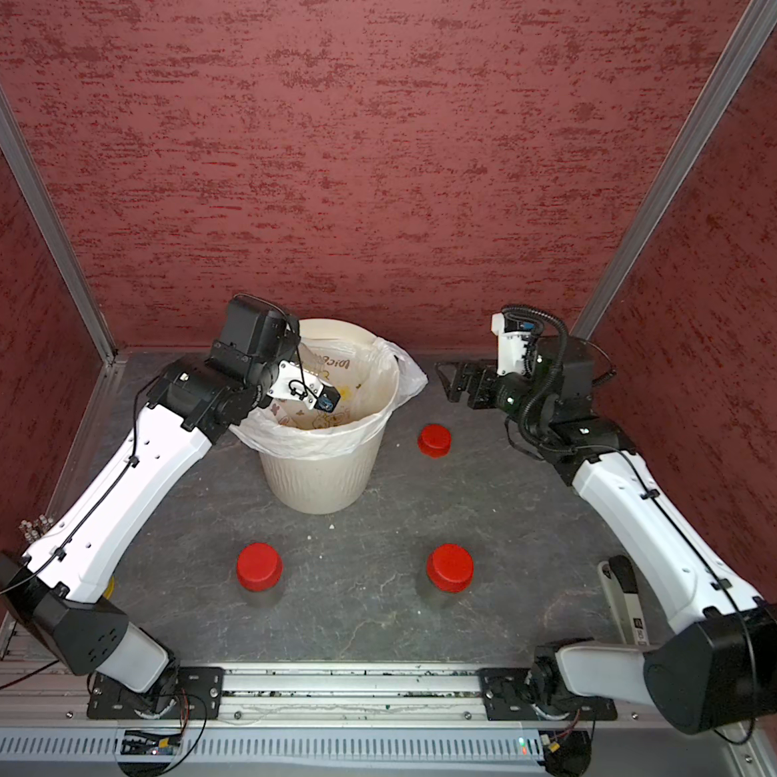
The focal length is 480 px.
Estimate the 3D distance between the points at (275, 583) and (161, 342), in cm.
73.8
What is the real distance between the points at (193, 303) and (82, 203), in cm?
30.4
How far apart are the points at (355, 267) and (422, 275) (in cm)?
15.4
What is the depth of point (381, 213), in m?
0.965
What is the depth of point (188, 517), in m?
0.949
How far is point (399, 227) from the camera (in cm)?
99.3
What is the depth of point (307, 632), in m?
0.819
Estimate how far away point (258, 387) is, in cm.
54.2
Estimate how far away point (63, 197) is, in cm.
95.4
